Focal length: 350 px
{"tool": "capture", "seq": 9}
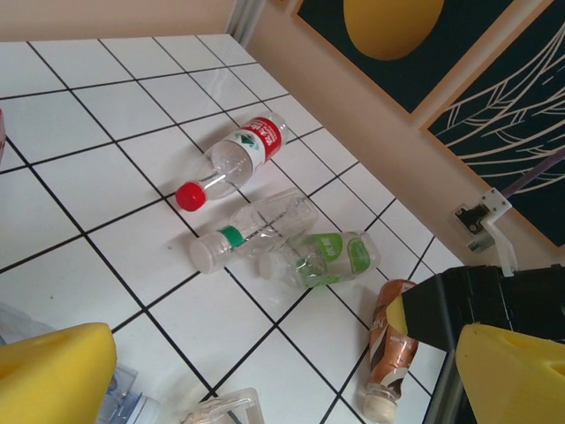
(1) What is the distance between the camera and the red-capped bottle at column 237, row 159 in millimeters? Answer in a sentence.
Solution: The image puts the red-capped bottle at column 237, row 159 at a depth of 447 millimetres.
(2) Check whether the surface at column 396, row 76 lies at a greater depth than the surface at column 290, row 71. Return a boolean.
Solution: False
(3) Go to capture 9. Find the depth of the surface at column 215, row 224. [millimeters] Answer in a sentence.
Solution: Measured from the camera, the surface at column 215, row 224 is 435 millimetres away.
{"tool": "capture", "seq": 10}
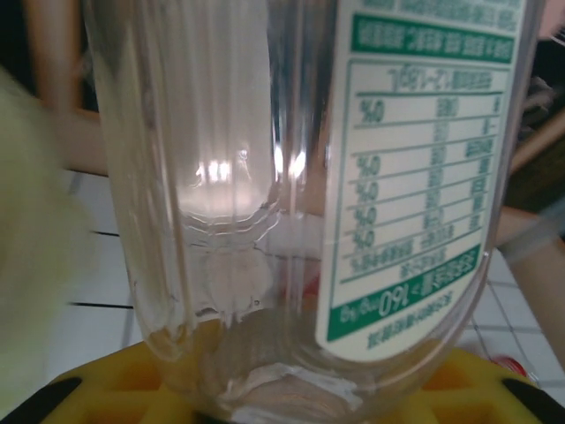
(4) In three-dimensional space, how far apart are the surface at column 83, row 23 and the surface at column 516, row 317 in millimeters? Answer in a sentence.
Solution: Taking depth into account, the surface at column 83, row 23 and the surface at column 516, row 317 are 876 millimetres apart.
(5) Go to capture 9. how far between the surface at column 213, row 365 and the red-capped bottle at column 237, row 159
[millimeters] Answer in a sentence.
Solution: Taking depth into account, the surface at column 213, row 365 and the red-capped bottle at column 237, row 159 are 243 millimetres apart.
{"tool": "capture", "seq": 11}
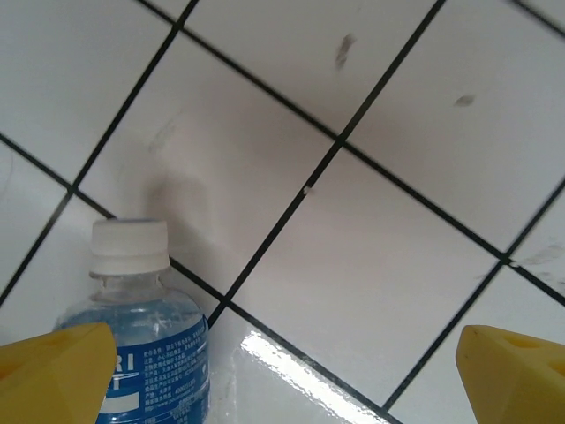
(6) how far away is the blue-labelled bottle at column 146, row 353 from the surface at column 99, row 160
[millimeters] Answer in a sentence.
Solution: In the real scene, the surface at column 99, row 160 and the blue-labelled bottle at column 146, row 353 are separated by 107 millimetres, point to point.
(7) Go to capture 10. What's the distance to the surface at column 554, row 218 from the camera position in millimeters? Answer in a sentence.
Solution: The z-distance from the camera to the surface at column 554, row 218 is 759 millimetres.
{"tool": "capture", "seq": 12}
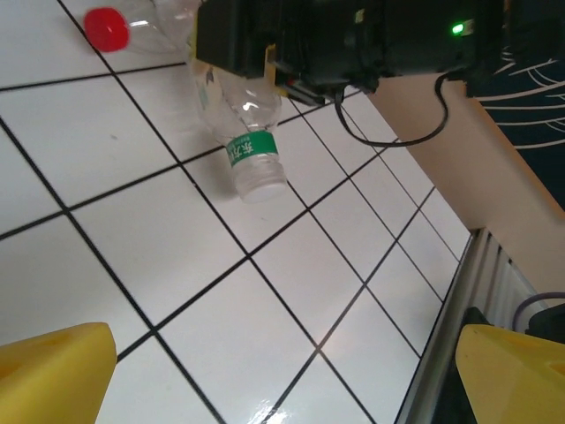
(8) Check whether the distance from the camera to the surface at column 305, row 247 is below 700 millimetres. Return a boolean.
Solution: True
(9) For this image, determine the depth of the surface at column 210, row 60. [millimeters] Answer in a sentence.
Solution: The surface at column 210, row 60 lies at roughly 239 millimetres from the camera.
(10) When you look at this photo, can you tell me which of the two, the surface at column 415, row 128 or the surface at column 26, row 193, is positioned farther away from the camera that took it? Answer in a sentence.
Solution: Ranking the surface at column 415, row 128 and the surface at column 26, row 193 by depth, the farther comes out as the surface at column 415, row 128.
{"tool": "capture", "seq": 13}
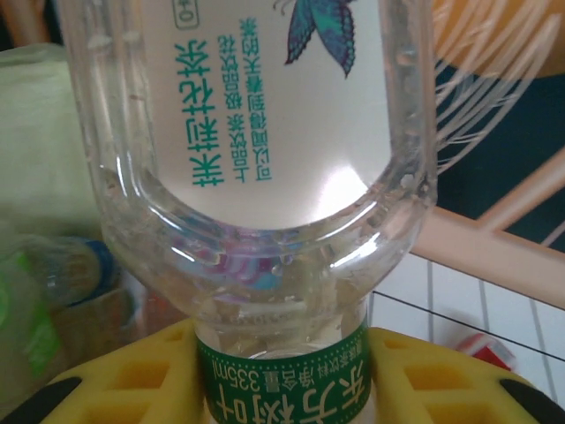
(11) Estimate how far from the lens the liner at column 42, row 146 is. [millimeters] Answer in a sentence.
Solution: The liner at column 42, row 146 appears at a camera distance of 258 millimetres.
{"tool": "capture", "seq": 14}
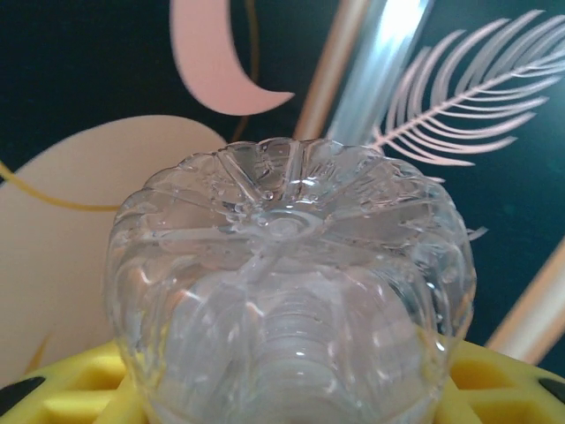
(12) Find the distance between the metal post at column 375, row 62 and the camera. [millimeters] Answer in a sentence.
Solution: The camera's distance to the metal post at column 375, row 62 comes out to 374 millimetres.
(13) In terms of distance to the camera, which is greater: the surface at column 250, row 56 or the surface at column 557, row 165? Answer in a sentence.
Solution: Of the surface at column 250, row 56 and the surface at column 557, row 165, the one sitting further away is the surface at column 557, row 165.
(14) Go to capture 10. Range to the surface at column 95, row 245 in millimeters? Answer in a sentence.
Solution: Looking through the camera, the surface at column 95, row 245 is about 455 millimetres away.
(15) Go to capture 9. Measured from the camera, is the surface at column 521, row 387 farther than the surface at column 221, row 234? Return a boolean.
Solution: False
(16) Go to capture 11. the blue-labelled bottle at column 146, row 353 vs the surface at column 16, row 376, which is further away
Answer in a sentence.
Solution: Of the blue-labelled bottle at column 146, row 353 and the surface at column 16, row 376, the one sitting further away is the blue-labelled bottle at column 146, row 353.
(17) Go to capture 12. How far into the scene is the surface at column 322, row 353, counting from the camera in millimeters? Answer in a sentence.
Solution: The distance between the lens and the surface at column 322, row 353 is 301 millimetres.
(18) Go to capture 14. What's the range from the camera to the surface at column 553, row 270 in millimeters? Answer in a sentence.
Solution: Seen from the camera, the surface at column 553, row 270 lies at a depth of 336 millimetres.
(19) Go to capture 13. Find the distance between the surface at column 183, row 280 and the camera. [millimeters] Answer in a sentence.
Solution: The surface at column 183, row 280 lies at roughly 65 millimetres from the camera.
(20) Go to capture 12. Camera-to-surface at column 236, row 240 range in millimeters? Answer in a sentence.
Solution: The camera sees the surface at column 236, row 240 at a depth of 302 millimetres.
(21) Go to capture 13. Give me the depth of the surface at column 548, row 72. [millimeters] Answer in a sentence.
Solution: From the look of it, the surface at column 548, row 72 is 355 millimetres from the camera.
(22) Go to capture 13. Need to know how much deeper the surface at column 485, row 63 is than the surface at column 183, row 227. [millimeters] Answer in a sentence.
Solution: Seen from the camera, the surface at column 485, row 63 lies further off than the surface at column 183, row 227 by about 299 millimetres.
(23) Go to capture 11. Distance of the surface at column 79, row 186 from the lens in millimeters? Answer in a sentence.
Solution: From the lens, the surface at column 79, row 186 is about 183 millimetres away.
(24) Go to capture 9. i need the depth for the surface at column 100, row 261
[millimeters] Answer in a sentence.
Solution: The surface at column 100, row 261 sits 343 millimetres from the camera.
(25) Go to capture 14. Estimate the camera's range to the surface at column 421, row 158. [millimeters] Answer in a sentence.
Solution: The depth at the surface at column 421, row 158 is 393 millimetres.
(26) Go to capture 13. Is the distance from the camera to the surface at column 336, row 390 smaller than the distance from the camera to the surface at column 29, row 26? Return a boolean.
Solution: True
